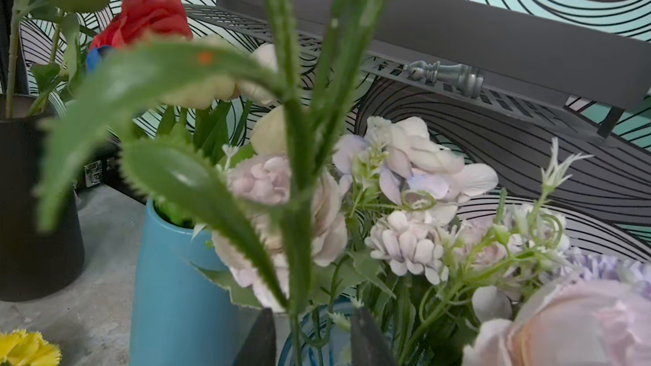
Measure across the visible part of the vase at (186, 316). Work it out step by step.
Real span: about 9.1 cm
Endpoints: (132, 312), (238, 321)
Apparent span = sqrt((238 - 132)^2 + (321 - 312)^2) = 106 px
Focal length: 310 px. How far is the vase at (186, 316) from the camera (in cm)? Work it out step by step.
Distance = focal length * real span / apparent span = 310 * 9.1 / 106 = 26.6 cm
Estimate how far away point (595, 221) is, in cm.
35.2
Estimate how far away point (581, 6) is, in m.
0.301
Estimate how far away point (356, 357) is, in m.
0.081
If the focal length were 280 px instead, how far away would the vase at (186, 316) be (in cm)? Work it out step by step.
Distance = focal length * real span / apparent span = 280 * 9.1 / 106 = 24.0 cm
